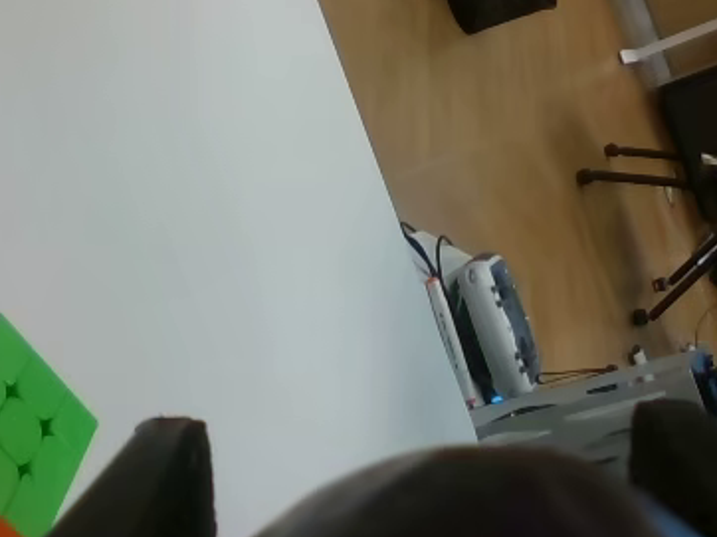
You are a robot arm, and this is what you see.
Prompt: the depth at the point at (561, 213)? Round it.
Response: 3.7 m

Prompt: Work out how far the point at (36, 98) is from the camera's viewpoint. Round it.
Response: 0.5 m

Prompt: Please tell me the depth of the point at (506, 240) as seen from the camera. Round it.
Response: 3.1 m

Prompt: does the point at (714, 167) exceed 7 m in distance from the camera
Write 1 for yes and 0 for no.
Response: 0

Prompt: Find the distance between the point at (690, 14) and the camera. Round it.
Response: 5.4 m

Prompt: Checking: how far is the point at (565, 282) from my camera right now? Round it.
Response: 3.5 m

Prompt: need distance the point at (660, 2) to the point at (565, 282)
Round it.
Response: 2.5 m

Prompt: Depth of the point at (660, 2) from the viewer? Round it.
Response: 5.5 m

